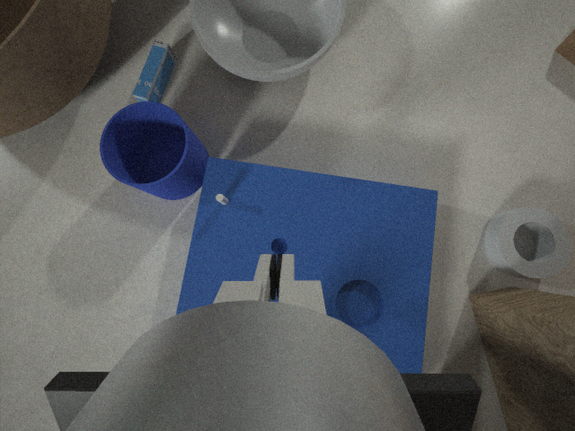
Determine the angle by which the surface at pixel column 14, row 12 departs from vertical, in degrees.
90 degrees
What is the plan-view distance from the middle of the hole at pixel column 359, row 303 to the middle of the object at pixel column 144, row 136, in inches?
7.6 inches
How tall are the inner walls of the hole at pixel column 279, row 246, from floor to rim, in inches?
0.2 inches
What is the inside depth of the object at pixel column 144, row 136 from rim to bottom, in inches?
1.7 inches
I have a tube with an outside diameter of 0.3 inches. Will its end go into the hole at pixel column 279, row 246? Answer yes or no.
Yes
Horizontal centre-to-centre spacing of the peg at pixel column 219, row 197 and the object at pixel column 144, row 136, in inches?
2.7 inches
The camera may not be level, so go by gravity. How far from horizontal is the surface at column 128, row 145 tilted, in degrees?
90 degrees
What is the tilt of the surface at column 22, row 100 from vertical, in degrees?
11 degrees
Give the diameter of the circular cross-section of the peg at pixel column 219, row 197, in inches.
0.2 inches
